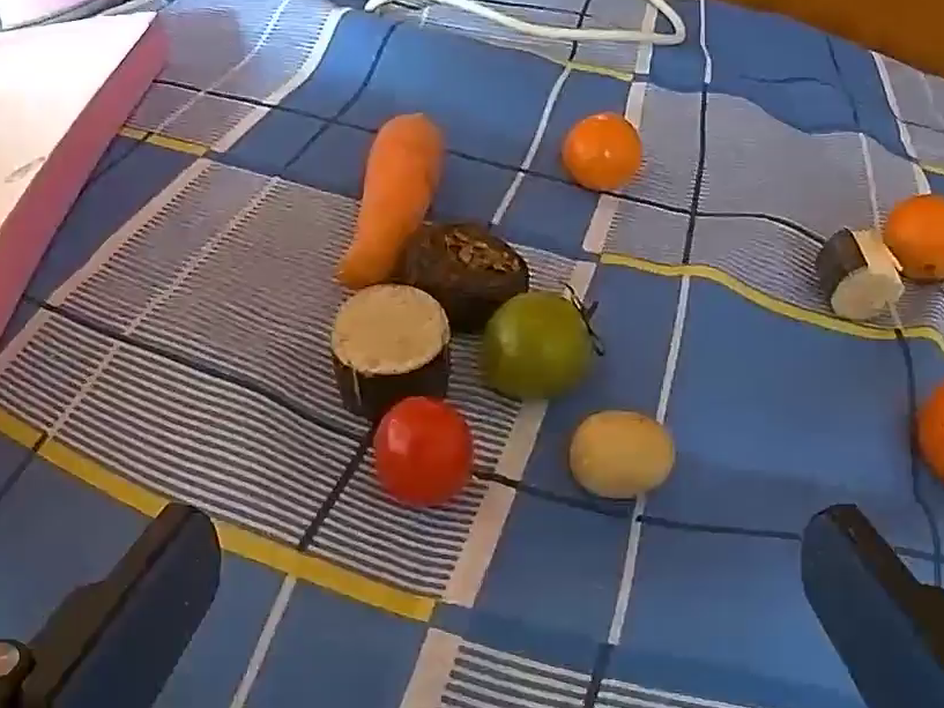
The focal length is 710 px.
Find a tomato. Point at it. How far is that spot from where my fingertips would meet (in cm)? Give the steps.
Where the fingertips would meet: at (514, 492), depth ≈ 12.9 cm
Tomato: at (424, 441), depth ≈ 17.3 cm
Forward = object depth − fingertip depth = 17.3 − 12.9 = 4.4 cm
Right of the fingertips ≈ -2.2 cm
Down from the fingertips ≈ 0.0 cm
Straight-line distance = √(forward² + right² + down²) = √(4.4² + (-2.2)² + 0.0²) = 4.9 cm
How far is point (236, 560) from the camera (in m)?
0.16
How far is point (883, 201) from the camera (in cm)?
31.7
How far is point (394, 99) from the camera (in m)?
0.34
